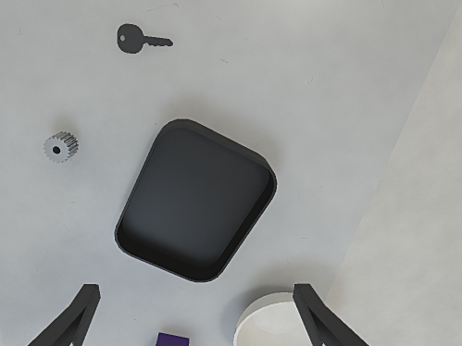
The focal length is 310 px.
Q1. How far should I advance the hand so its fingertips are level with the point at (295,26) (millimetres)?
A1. 131 millimetres.

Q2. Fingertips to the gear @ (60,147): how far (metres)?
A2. 0.166 metres.

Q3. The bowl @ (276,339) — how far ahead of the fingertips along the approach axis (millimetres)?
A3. 125 millimetres.

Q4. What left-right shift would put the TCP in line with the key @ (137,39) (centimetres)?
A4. 4.4 centimetres left.

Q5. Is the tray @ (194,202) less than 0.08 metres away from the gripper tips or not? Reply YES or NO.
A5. NO.

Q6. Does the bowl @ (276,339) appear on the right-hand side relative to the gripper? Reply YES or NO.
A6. YES.

